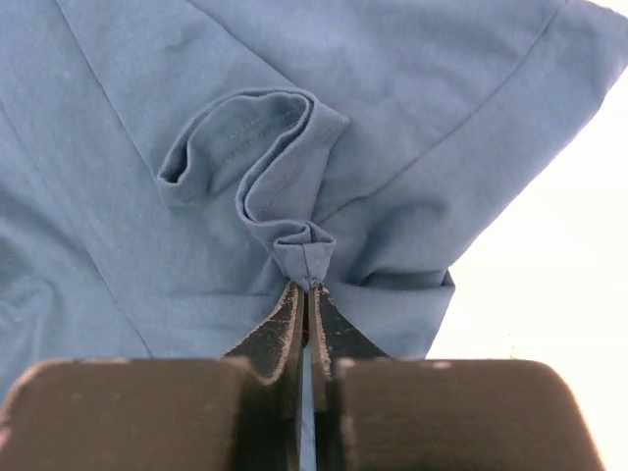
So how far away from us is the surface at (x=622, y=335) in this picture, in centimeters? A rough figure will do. 18 cm
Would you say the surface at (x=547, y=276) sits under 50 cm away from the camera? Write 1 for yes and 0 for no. 1
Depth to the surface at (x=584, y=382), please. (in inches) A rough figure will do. 7 in
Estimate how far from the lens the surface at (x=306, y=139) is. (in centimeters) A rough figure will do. 15 cm
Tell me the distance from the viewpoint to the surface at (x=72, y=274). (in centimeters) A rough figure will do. 17 cm
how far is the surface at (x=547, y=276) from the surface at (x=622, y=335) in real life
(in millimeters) 47 mm
